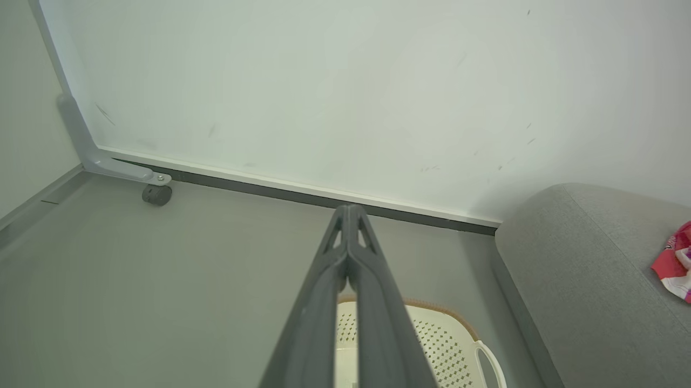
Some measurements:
The surface at column 246, row 197 is further than the surface at column 139, row 277 by how much, in inches? Number only. 9.5
Which is the more distant of the surface at column 157, row 64 and the surface at column 84, row 337? surface at column 157, row 64
I'd like the distance from the camera to the surface at column 219, row 143. Use inches. Number only. 27.4
